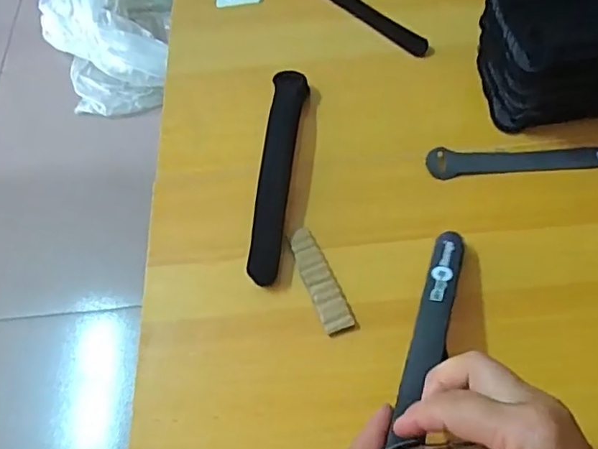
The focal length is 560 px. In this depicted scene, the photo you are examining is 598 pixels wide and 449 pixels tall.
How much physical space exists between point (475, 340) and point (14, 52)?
137.7cm

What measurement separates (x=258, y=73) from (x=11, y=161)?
1007mm

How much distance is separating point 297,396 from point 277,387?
0.015 meters

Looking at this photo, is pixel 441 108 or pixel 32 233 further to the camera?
pixel 32 233

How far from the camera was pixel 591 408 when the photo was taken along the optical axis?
35.8 centimetres

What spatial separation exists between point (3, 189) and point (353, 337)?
1.179 meters

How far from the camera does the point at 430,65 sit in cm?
50.4

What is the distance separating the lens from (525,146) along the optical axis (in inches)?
17.52

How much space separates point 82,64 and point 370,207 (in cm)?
111.6

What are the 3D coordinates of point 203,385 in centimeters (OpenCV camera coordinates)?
(-6.5, 10.9, 38.1)

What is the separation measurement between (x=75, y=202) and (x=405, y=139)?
117.3cm

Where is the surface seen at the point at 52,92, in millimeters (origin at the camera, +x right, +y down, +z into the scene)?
(-594, -319, 1386)

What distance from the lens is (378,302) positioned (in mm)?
395

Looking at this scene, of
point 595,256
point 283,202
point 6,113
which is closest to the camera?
point 595,256

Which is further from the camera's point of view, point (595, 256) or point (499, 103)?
point (499, 103)

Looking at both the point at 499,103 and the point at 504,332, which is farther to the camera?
the point at 499,103

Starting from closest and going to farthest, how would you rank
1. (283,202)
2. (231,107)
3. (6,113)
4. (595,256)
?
(595,256)
(283,202)
(231,107)
(6,113)

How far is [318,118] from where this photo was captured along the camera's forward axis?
19.33 inches

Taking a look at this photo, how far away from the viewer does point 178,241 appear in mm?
447

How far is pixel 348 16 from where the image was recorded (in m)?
0.550

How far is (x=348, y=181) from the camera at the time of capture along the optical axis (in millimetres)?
452

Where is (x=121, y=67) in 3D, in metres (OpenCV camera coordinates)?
(-0.378, -0.336, 1.224)

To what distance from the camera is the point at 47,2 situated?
4.416 ft
